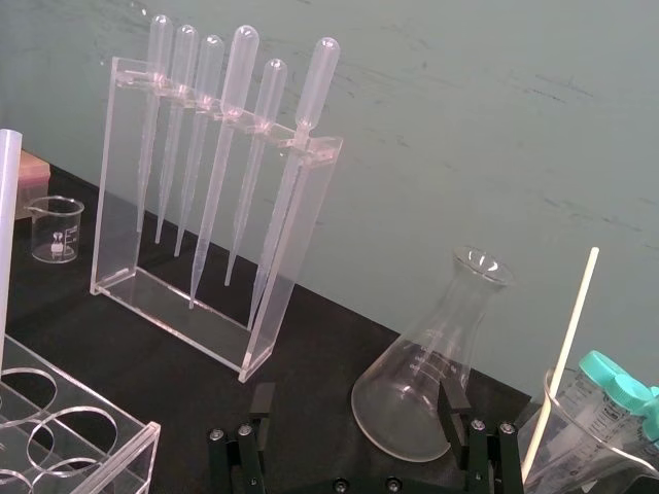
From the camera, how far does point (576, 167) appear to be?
542mm

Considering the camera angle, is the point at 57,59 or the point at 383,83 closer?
the point at 383,83

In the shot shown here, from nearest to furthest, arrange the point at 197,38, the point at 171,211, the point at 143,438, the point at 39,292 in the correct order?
the point at 143,438, the point at 197,38, the point at 39,292, the point at 171,211

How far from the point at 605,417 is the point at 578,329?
43.8 cm

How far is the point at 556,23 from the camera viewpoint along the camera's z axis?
19.84 inches

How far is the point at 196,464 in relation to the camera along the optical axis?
9.37 inches

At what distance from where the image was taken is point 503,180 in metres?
0.58

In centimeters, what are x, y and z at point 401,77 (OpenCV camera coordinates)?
(9.9, -25.8, 59.1)

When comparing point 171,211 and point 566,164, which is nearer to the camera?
point 566,164

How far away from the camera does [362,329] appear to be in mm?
410

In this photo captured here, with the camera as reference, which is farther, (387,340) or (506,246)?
(506,246)

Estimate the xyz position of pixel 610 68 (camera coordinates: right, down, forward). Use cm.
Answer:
(34.3, -23.0, 49.9)

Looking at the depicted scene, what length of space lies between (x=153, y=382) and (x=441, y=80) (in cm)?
52.3

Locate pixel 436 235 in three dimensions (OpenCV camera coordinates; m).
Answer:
(0.161, -0.029, 0.637)

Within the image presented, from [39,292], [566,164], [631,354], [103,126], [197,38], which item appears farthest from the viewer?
[103,126]

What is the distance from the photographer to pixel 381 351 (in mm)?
388

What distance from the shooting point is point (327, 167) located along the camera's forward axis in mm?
270

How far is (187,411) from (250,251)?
515mm

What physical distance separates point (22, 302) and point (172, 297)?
0.11 meters

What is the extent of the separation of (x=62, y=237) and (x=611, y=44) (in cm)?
63.9

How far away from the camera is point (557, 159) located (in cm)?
54.7

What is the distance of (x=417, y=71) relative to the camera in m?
0.58

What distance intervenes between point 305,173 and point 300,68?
463 mm
